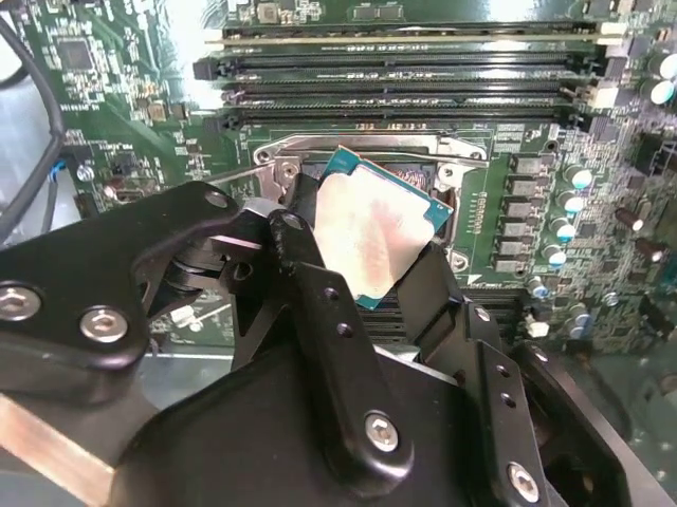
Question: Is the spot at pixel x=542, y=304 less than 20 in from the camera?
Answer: yes

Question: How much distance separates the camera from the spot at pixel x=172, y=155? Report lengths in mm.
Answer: around 193 mm

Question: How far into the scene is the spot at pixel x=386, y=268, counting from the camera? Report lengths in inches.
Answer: around 6.0 in

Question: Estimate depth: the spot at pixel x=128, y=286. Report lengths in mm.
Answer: around 68 mm

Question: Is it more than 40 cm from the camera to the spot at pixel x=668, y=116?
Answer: no

